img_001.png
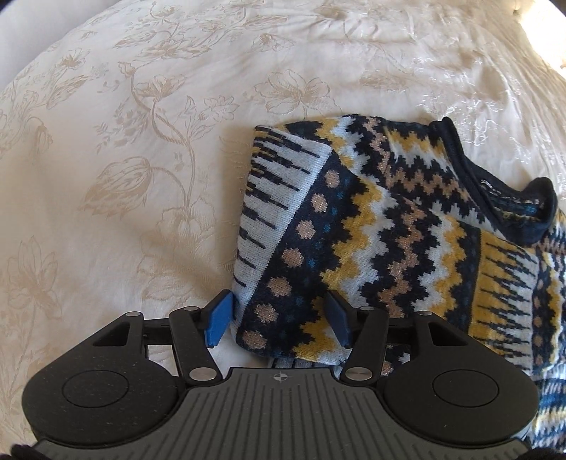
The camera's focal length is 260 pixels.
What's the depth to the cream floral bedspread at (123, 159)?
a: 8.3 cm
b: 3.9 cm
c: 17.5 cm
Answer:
c: 17.5 cm
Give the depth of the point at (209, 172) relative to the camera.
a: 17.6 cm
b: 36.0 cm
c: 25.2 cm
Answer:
a: 17.6 cm
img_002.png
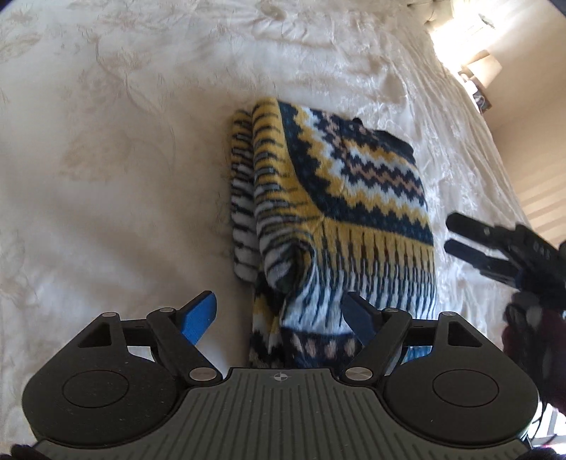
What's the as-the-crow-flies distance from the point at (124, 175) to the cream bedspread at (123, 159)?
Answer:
1.2 cm
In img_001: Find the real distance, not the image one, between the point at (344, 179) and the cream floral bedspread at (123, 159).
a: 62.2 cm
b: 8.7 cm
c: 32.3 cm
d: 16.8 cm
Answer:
d: 16.8 cm
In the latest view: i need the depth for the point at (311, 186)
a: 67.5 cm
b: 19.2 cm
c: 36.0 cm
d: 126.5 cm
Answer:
b: 19.2 cm
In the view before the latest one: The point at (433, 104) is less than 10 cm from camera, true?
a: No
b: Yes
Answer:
a: No
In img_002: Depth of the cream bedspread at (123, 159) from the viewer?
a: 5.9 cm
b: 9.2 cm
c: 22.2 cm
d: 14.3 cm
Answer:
d: 14.3 cm
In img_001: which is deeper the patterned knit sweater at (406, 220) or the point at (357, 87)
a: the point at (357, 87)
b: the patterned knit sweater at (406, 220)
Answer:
a: the point at (357, 87)
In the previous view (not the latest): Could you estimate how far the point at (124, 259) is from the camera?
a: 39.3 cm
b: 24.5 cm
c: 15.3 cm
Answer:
c: 15.3 cm
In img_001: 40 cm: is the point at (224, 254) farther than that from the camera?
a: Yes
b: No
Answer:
b: No
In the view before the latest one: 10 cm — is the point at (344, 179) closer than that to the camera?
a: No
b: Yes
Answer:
a: No
